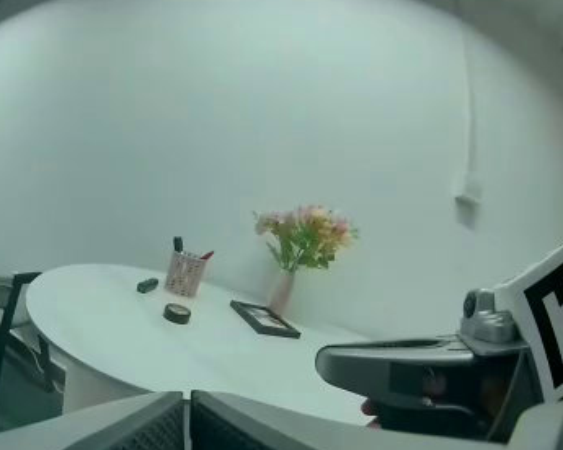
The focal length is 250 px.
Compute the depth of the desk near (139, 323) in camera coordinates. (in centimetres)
31.7
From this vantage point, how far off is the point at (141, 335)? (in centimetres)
28.5
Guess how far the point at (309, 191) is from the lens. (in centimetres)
86.3
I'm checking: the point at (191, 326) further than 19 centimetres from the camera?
yes
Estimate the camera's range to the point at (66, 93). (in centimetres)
86.6
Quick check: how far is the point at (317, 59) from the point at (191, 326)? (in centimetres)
101.3
